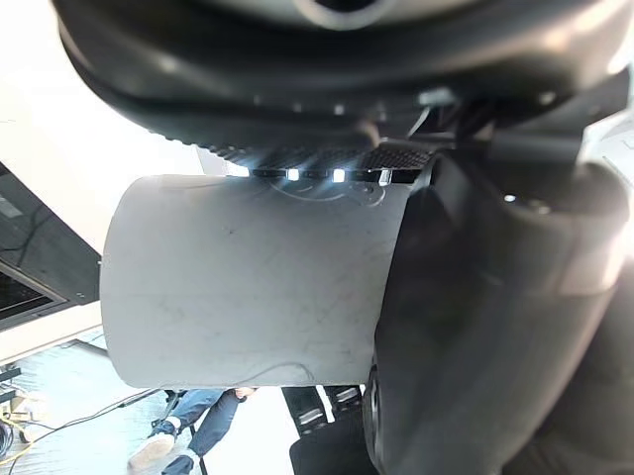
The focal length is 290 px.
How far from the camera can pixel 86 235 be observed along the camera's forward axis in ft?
1.017

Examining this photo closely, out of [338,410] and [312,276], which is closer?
[312,276]

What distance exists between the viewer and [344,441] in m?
0.136

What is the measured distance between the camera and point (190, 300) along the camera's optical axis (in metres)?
0.076

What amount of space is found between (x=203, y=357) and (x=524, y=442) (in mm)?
74

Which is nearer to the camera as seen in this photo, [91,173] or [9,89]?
[9,89]

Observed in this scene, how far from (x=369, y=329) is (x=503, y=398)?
0.110ft

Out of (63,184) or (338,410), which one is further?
(63,184)

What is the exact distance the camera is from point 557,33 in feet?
0.119

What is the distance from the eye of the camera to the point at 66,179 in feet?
0.848

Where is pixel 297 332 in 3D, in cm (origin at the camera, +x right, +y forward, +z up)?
(-0.8, 7.7, -2.1)

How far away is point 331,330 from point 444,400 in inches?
1.23

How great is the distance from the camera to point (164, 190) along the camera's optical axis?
0.085 metres

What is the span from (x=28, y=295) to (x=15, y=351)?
0.689 ft

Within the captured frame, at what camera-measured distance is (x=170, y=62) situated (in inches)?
1.71

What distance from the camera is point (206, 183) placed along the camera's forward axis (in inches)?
3.43

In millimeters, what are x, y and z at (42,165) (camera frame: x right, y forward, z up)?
(-234, 237, 70)

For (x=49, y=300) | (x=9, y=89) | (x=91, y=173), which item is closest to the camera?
(x=9, y=89)

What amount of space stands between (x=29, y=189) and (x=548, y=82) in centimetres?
38.4

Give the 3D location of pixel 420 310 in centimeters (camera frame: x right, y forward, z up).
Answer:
(1.7, 5.6, -1.1)

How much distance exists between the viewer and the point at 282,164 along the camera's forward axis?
0.081 meters

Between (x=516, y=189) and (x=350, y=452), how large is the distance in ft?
0.441

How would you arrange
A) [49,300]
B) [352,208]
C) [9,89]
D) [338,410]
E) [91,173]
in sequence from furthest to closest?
[49,300]
[91,173]
[9,89]
[338,410]
[352,208]
